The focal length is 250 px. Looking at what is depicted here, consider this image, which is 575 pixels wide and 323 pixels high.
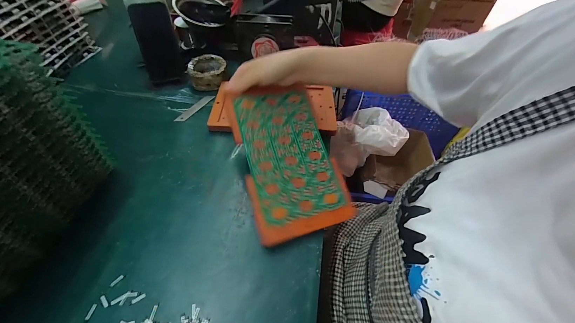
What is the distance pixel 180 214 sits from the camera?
1.173 feet

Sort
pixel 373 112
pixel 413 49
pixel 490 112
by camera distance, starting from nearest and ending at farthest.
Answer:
pixel 490 112 → pixel 413 49 → pixel 373 112

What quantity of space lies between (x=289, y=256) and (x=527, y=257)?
22.9 centimetres

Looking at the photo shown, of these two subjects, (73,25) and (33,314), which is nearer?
(33,314)

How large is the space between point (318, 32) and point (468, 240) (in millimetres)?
600

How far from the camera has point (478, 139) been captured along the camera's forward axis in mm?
235

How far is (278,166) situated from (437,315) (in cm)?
23.4

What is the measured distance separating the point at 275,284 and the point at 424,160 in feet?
3.744

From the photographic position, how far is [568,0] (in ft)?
0.662

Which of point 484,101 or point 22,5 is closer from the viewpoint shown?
point 484,101

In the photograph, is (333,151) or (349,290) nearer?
(349,290)

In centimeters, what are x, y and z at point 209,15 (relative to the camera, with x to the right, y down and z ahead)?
(-18.2, -34.3, 57.9)

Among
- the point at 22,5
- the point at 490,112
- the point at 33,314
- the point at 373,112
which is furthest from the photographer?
the point at 373,112

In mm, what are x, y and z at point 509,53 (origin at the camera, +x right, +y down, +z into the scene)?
(205, -100, 228)

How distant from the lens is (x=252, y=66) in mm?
363

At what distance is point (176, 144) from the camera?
0.442 m

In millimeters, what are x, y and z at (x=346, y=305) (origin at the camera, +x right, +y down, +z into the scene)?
(86, 211, 362)

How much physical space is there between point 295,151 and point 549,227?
0.875 ft

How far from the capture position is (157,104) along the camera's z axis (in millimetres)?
500

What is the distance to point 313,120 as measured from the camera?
15.44 inches

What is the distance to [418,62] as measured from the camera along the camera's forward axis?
35.0 cm

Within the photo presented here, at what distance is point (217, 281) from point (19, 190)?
0.239m

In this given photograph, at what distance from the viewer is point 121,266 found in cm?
30.7
